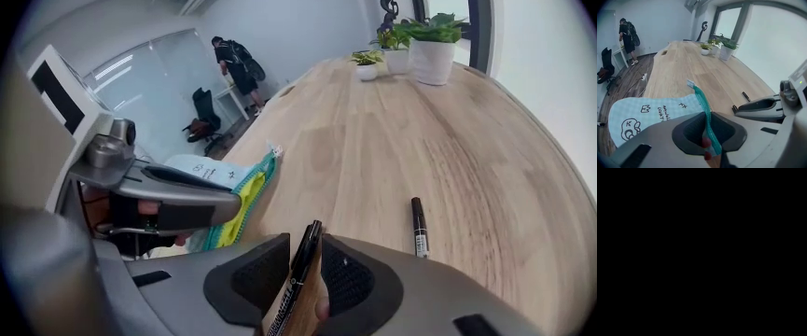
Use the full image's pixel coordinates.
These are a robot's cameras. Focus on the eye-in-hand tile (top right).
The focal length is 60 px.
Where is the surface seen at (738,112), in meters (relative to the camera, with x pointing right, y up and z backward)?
(0.082, -0.065, -0.107)

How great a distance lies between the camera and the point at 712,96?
0.162m

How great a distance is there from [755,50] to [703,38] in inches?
52.76

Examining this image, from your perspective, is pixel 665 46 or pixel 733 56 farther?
pixel 665 46

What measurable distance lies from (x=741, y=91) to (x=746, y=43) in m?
0.998

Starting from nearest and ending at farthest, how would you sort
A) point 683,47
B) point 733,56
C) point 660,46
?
point 683,47, point 733,56, point 660,46

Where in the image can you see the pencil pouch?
[648, 113]

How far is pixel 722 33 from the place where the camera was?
3.392ft

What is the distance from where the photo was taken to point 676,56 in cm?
32.5

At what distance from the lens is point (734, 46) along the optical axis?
13.00 inches

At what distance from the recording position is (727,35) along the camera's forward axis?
940 millimetres

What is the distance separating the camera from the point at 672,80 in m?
0.183

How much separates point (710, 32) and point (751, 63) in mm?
1399

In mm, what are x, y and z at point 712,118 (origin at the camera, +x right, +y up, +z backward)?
(19, -62, -92)

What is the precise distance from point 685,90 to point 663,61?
0.232 meters

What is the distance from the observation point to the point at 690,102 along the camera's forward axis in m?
0.139

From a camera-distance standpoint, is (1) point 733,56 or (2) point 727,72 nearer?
(2) point 727,72

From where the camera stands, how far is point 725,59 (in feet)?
1.318
